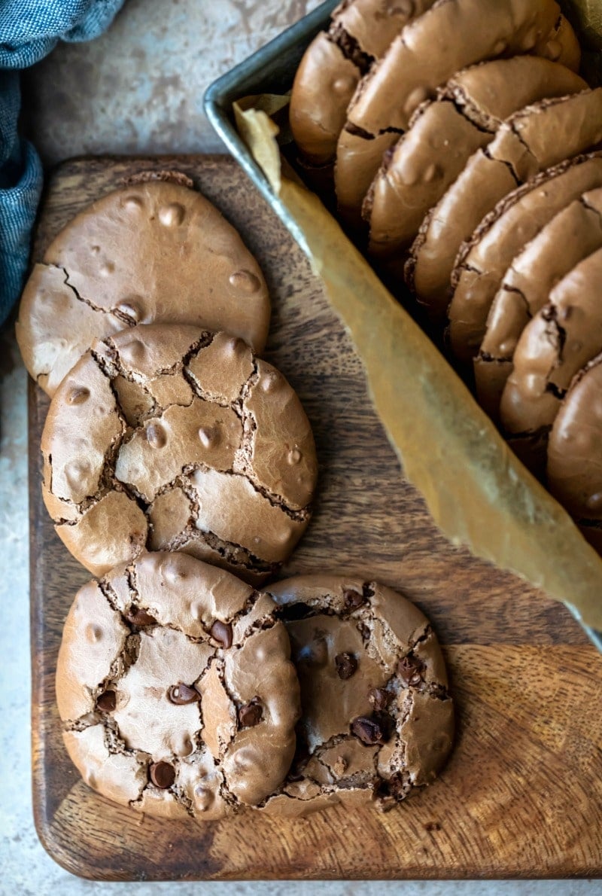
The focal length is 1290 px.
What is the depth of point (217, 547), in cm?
41.7
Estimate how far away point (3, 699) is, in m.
0.48
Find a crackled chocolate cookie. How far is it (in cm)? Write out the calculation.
Location: (177, 453)
Edges: (47, 421), (314, 483)
Size in pixels = sqrt((314 - 47)^2 + (483 - 421)^2) = 274 px
Physical size ≈ 8.8 cm
Depth = focal length * physical size / size in pixels = 1290 * 8.8 / 274 = 41.4 cm
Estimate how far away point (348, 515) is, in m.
0.43
